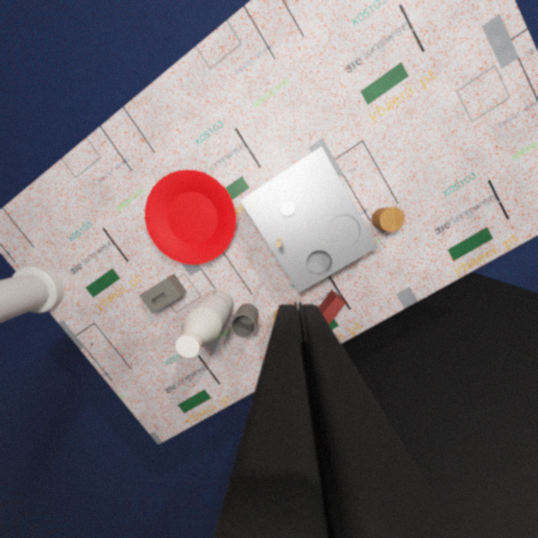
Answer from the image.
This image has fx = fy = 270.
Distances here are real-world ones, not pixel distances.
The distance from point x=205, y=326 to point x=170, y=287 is 14 cm.
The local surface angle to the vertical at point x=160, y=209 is 67°.
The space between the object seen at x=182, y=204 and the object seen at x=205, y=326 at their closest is 5 cm.
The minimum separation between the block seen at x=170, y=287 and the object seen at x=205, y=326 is 4 cm.
